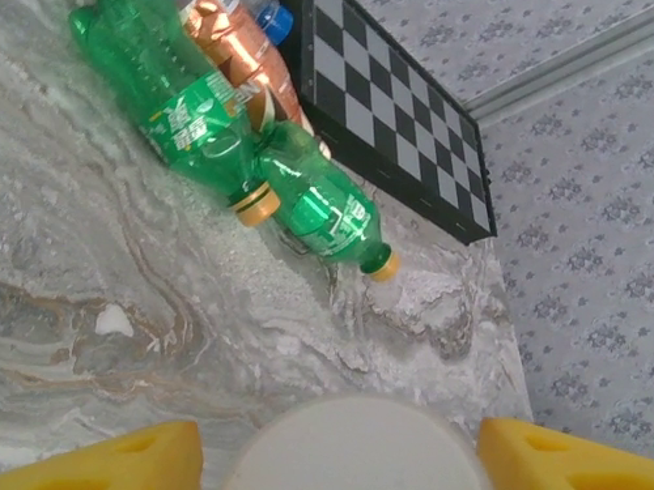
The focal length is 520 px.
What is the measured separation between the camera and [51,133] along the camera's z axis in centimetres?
28.6

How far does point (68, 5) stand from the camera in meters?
0.320

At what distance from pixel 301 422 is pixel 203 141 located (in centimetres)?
25.3

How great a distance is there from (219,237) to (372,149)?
187 millimetres

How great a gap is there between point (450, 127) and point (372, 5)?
0.637 feet

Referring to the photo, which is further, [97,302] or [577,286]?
[577,286]

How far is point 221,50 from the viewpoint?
345mm

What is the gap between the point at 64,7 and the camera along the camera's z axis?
12.49 inches

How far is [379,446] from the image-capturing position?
0.245 feet

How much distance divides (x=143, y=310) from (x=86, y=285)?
35 mm

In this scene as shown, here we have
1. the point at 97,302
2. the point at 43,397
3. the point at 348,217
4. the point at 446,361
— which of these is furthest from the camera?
the point at 446,361

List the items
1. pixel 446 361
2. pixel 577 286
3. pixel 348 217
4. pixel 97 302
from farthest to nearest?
pixel 577 286
pixel 446 361
pixel 348 217
pixel 97 302

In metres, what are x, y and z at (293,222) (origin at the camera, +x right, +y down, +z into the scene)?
(-0.025, -0.016, 0.383)

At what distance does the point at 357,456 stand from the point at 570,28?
841 mm

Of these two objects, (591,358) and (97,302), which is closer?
(97,302)

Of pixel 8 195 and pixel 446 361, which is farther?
pixel 446 361

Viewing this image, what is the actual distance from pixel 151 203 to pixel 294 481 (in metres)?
0.278

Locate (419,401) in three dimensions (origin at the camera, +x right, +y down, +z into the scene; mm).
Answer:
(87, 148, 480)

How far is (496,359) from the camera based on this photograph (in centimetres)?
63.9

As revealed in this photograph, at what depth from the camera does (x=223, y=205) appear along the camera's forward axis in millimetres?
367

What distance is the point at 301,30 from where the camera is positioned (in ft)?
1.456

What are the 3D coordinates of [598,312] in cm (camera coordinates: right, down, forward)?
(37.7, 9.5, 70.5)

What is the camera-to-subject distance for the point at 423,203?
56.6 centimetres
